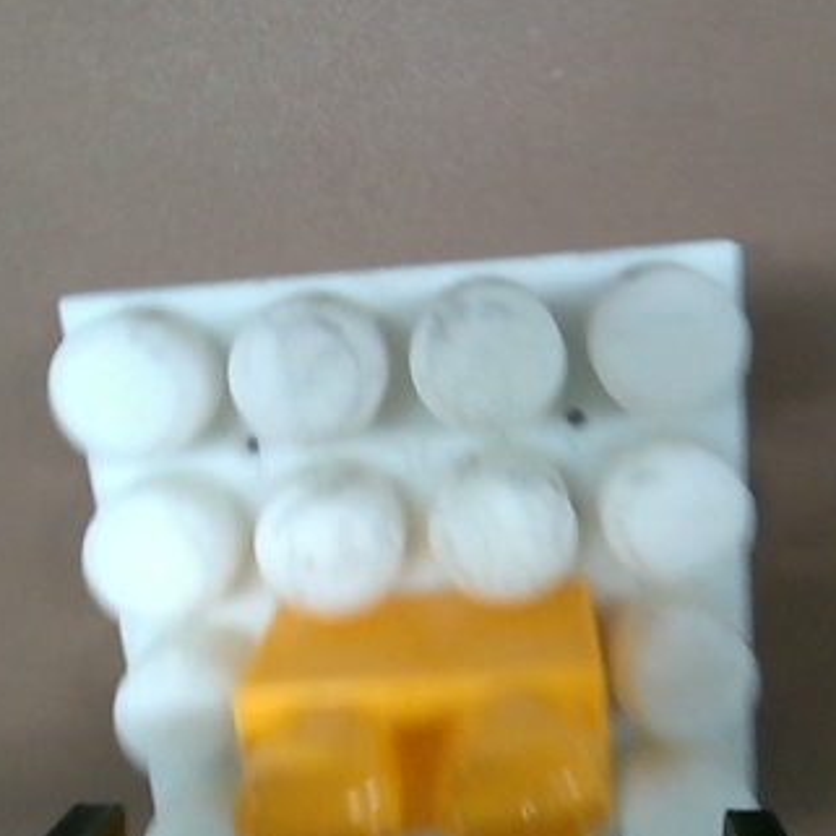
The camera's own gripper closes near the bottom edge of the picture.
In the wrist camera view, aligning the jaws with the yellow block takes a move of 0.3 centimetres to the left and 1.8 centimetres up.
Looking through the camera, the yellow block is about 16.7 centimetres away.
